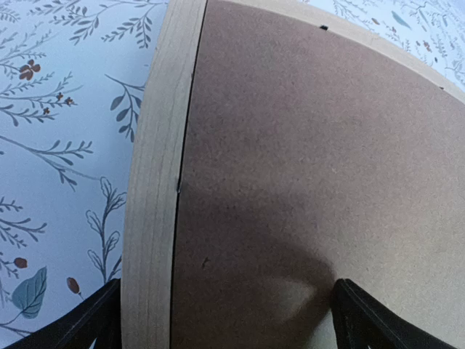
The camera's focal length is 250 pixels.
- What lateral offset do the fingertips have to make up to be aligned with the brown backing board near (323,165)? Round it.
- Right by 0.04m
- What lateral offset do the fingertips have to make up to be aligned with the wood strip near (152,193)? Round it.
- Left by 0.03m
- For pointing straight at the wood strip near (152,193), is the needed shift up or down in the camera frame?
- Up
- How much does the wrist need to advance for the fingertips to be even with the wood strip near (152,193)? Round it.
- About 0.02m
- In the end effector frame, what up/down move lines me up with the brown backing board near (323,165)? Round it.
- Up by 0.04m
- Along the direction of approach, how far does the brown backing board near (323,165) lie ahead of the tips? Round it.
- About 0.04m
